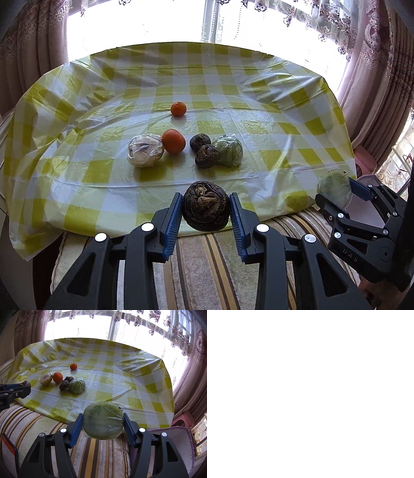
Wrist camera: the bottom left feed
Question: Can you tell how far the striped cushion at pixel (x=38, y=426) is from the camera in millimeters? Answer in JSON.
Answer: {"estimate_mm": 128}

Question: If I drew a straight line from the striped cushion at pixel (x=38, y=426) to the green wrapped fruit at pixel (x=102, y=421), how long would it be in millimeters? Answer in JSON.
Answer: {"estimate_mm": 154}

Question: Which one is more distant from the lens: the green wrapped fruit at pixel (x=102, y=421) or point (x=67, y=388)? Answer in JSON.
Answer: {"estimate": "point (x=67, y=388)"}

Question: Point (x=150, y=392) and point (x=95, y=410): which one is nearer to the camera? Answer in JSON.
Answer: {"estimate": "point (x=95, y=410)"}

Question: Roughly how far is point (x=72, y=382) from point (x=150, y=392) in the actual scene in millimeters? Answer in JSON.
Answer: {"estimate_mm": 337}

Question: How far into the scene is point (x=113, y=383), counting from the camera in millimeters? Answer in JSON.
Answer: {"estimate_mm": 334}

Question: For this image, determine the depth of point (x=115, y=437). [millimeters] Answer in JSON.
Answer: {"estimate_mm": 95}

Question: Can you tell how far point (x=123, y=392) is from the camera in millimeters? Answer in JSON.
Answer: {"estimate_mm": 298}

